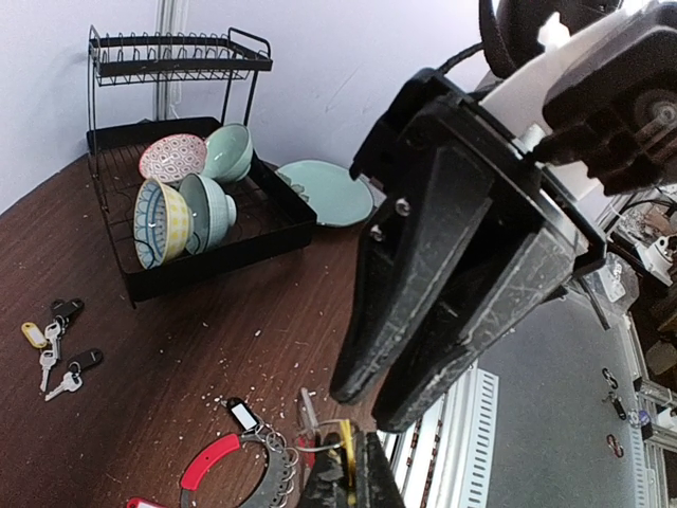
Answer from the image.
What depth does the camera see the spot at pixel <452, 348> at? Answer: It's about 9.1 cm away.
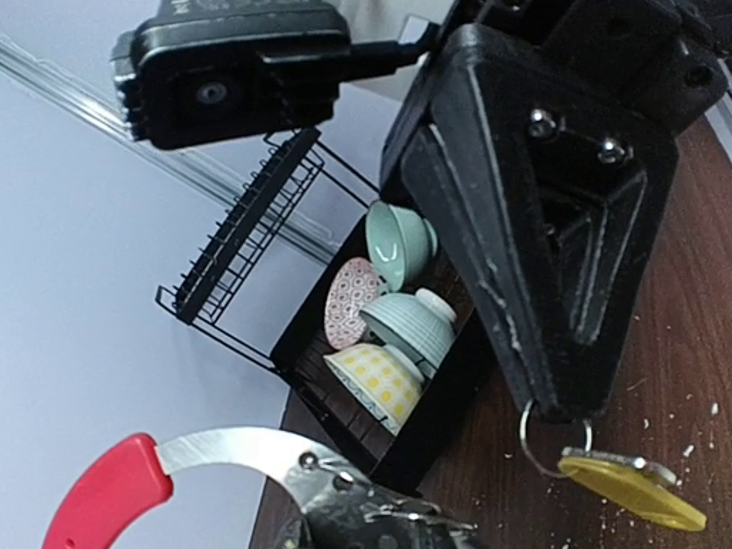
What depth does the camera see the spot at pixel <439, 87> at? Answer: It's about 10.5 cm away.
